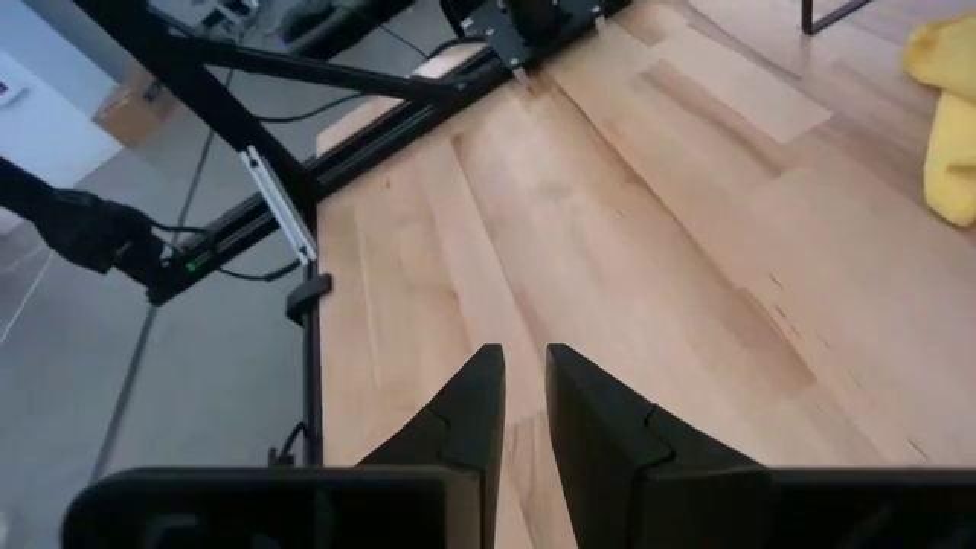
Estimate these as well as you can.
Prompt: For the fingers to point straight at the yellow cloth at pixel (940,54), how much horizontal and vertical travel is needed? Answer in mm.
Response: right 292 mm, then up 80 mm

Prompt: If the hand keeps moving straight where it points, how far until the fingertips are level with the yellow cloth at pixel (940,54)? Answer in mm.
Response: approx. 268 mm

